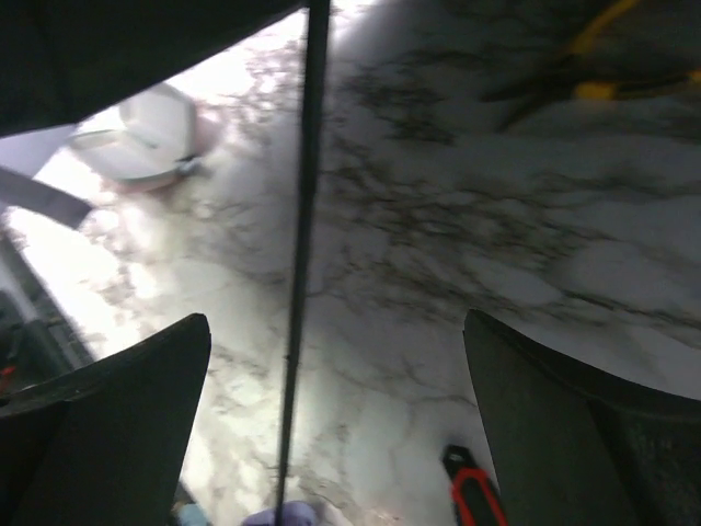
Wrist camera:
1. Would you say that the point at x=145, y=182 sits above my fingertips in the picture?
Yes
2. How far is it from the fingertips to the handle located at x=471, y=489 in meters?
Roughly 0.187 metres
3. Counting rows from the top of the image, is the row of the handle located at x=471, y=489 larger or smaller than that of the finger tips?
Larger
